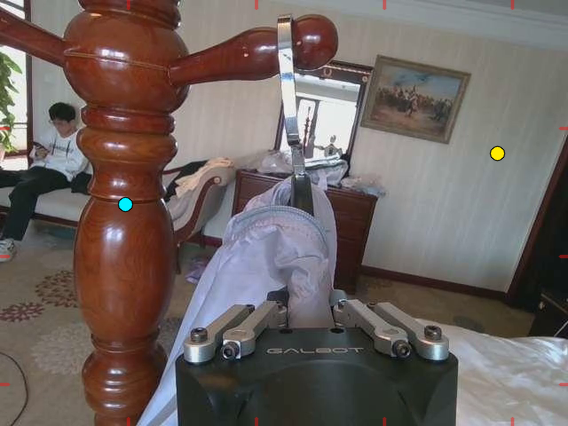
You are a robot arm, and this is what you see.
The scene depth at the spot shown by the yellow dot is 3.2 metres.
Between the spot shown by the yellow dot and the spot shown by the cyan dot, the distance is 3.6 metres.
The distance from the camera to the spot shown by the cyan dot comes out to 0.3 metres.
